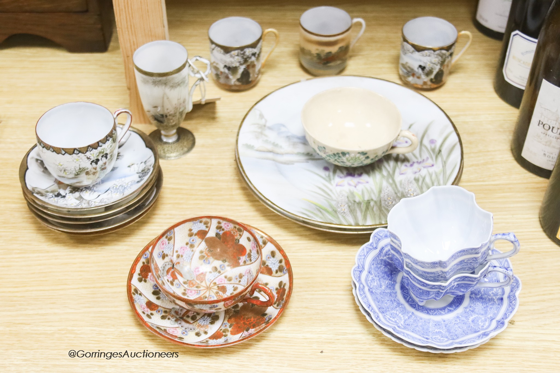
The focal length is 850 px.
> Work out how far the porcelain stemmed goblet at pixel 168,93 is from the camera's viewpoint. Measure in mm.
798 mm.
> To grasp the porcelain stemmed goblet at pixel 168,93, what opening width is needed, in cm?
6.2 cm.
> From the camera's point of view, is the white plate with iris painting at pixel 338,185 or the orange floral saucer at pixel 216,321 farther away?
The white plate with iris painting.
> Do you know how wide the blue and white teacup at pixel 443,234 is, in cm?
8.3 cm.
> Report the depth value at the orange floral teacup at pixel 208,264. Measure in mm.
736 mm.
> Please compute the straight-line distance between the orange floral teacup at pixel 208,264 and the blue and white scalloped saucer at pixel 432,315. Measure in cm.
19.5 cm.
